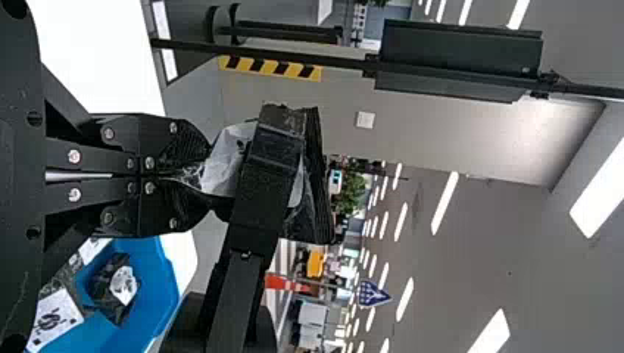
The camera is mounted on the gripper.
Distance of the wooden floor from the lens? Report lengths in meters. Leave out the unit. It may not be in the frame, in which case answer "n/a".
n/a
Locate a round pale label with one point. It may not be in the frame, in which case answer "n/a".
column 124, row 284
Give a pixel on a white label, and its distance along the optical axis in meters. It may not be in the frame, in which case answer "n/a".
column 55, row 319, 0.38 metres
